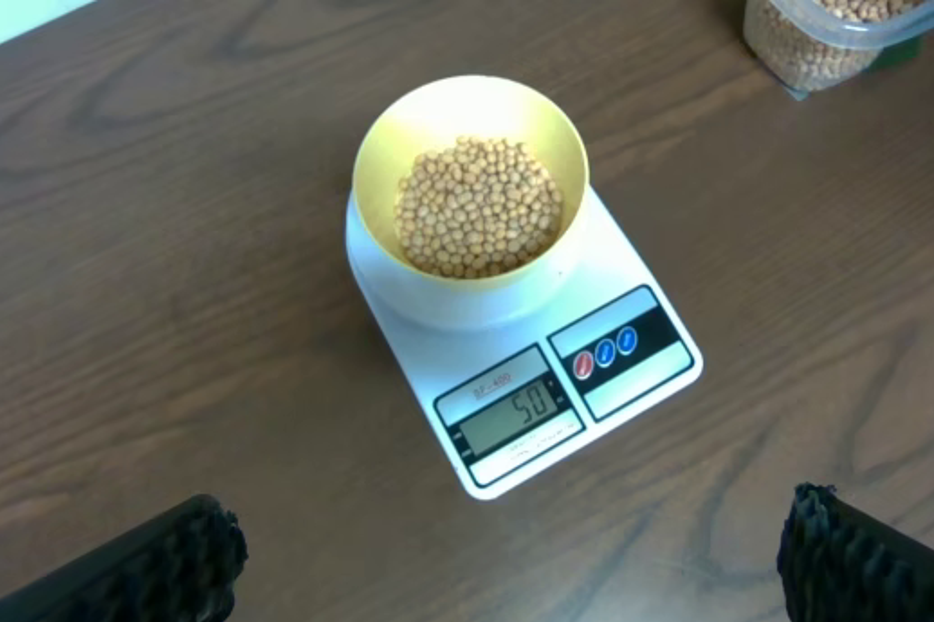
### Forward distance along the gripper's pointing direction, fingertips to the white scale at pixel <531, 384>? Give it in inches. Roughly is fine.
8 inches.

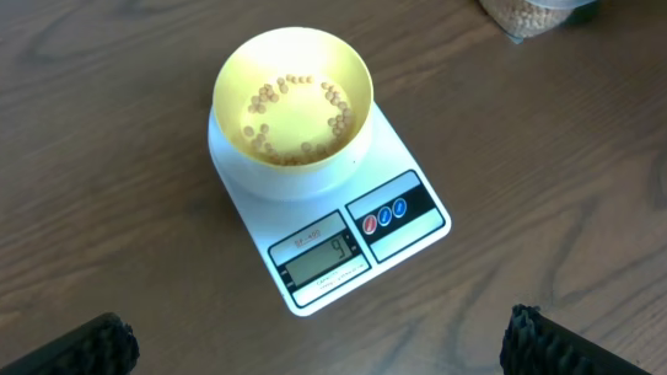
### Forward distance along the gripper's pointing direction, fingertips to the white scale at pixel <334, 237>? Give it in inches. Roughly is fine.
8 inches.

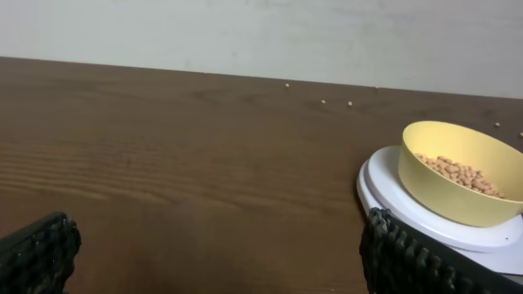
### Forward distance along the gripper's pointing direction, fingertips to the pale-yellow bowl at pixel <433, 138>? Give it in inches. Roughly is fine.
9 inches.

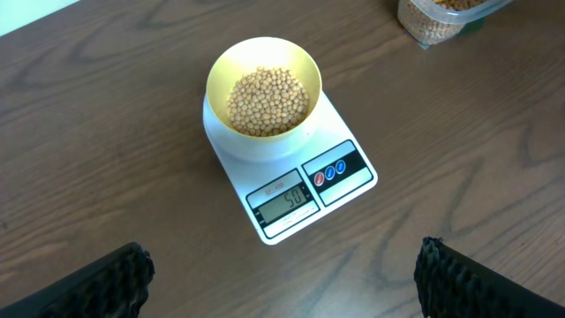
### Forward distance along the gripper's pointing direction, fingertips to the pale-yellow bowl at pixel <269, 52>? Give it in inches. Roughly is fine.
11 inches.

